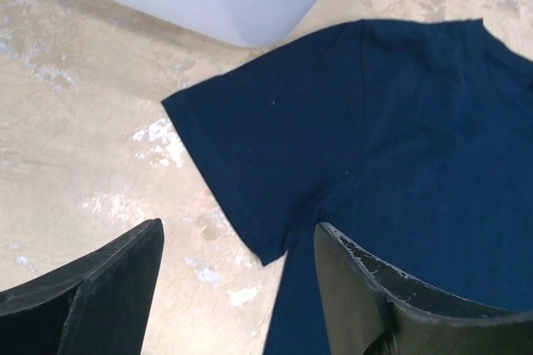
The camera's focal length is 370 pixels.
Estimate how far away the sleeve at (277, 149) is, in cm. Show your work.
Real size ≈ 17.1 cm
Edge pixels: (208, 185), (362, 107)
Apparent size = √((362 - 208)² + (185 - 107)²) = 173 px
Distance from the camera = focal length × real size / apparent size = 370 × 17.1 / 173 = 36.6 cm
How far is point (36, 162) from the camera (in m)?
0.306
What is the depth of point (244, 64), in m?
0.350
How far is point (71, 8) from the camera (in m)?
0.326
